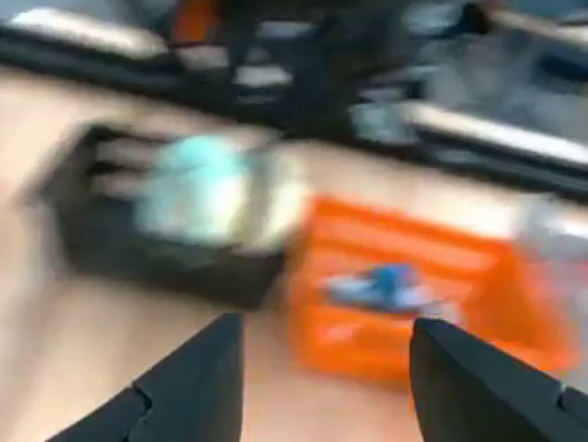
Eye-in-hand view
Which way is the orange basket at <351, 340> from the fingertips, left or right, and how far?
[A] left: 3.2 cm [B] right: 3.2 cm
B
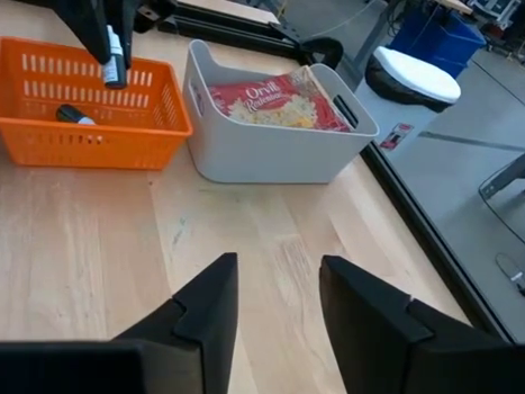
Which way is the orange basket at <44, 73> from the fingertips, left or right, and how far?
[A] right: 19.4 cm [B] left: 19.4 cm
B
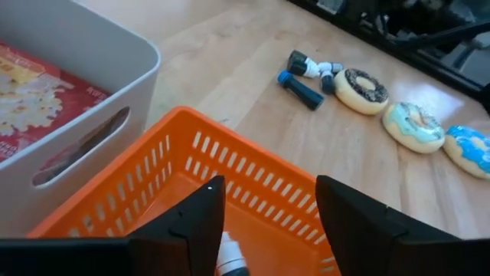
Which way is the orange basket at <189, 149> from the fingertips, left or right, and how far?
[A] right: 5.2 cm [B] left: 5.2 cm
B
